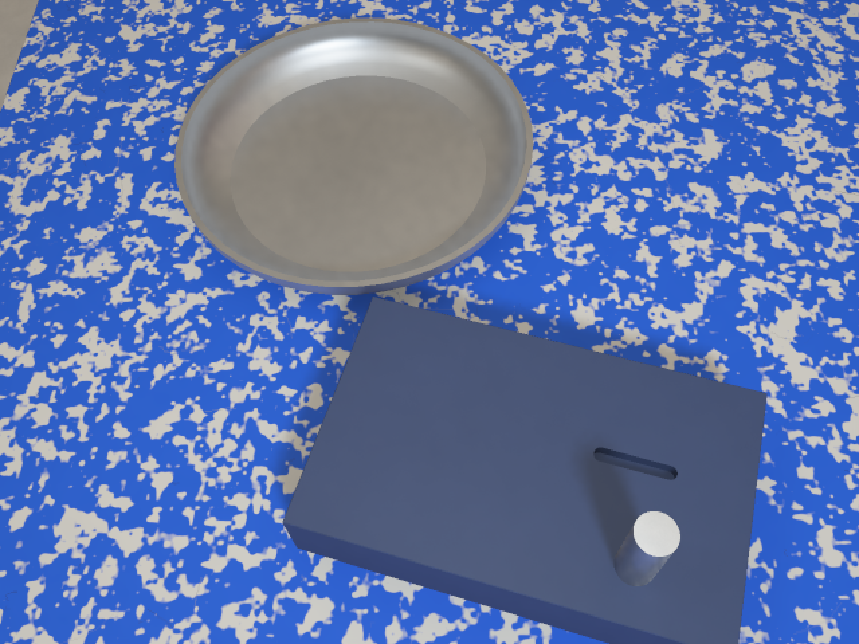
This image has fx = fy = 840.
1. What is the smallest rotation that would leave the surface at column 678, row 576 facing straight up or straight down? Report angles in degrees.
0
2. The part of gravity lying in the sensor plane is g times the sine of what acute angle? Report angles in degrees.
31
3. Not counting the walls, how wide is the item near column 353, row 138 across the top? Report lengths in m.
0.229
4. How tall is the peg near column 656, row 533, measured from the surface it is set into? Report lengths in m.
0.051
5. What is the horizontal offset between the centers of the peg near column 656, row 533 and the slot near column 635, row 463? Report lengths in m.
0.051
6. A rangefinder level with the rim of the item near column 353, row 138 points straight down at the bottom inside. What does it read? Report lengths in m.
0.028
